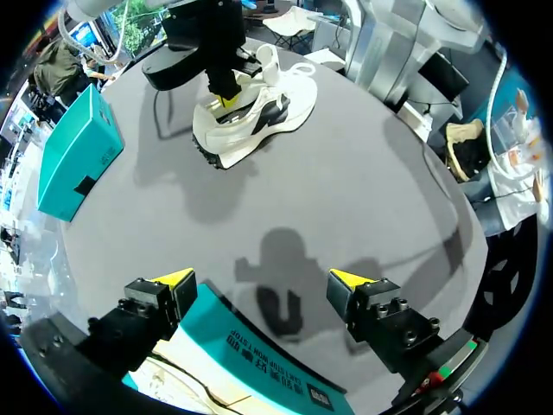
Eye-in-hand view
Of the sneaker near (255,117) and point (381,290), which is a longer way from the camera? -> The more distant is the sneaker near (255,117).
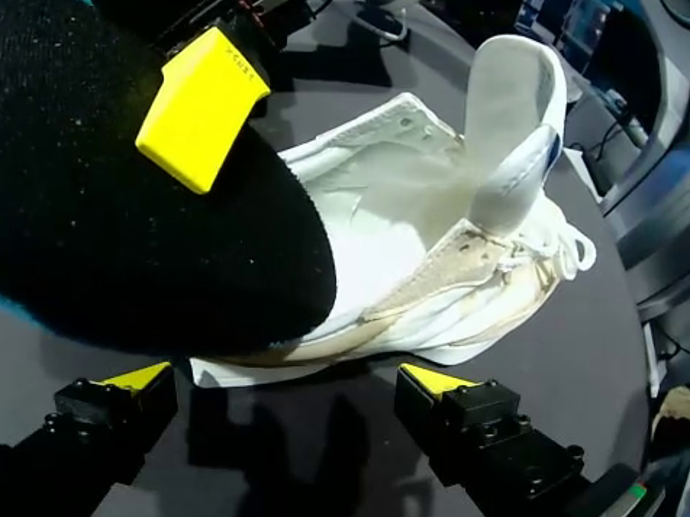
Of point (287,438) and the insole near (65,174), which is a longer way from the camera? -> The more distant is point (287,438).
